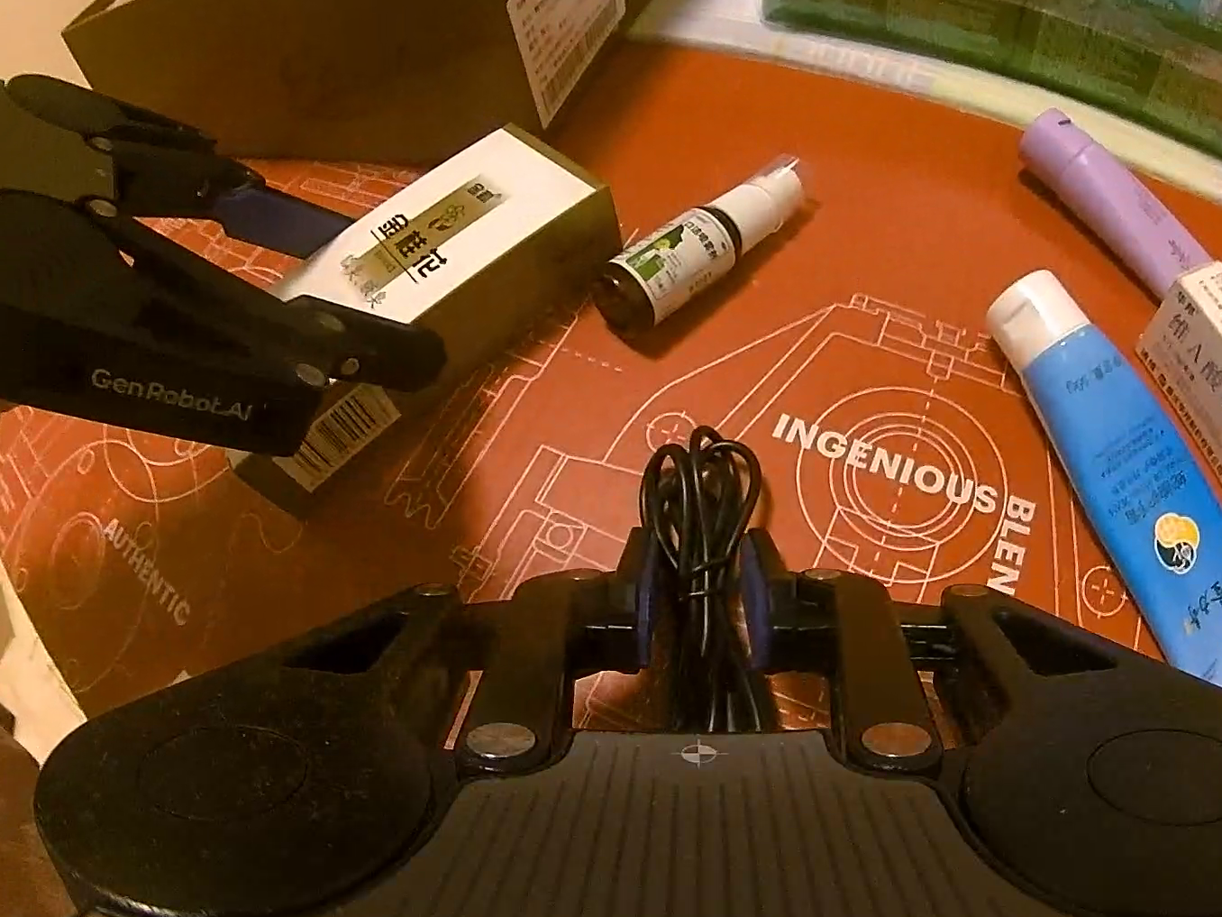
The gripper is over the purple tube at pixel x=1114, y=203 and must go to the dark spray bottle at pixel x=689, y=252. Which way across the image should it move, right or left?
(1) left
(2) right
(1) left
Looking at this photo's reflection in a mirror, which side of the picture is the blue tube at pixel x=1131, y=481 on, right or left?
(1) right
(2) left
(2) left
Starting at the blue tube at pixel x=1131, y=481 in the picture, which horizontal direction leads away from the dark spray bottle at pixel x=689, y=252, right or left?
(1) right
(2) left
(1) right
